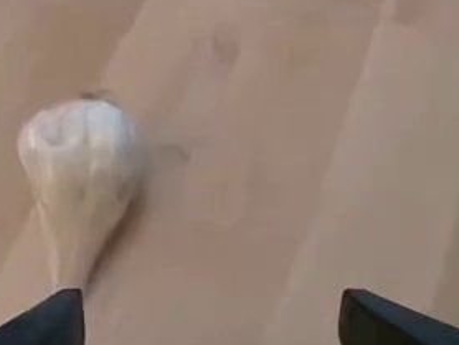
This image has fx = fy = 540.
**More than 0.069 meters wide: is that true of the whitish garlic bulb near (x=75, y=167)? Return a boolean.**
false

